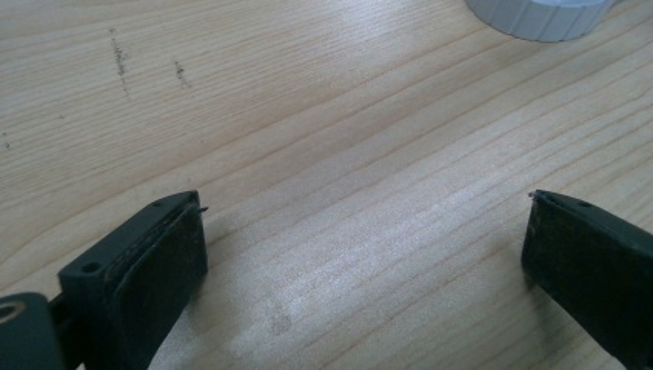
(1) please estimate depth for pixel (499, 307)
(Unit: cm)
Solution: around 9.0 centimetres
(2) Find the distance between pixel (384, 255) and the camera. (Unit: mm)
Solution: around 97 millimetres
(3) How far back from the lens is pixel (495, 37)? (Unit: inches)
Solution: around 5.4 inches
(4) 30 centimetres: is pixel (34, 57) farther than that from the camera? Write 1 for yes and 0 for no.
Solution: 0
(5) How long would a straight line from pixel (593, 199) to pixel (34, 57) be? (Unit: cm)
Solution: around 21.4 centimetres
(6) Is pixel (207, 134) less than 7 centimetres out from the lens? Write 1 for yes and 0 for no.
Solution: 0
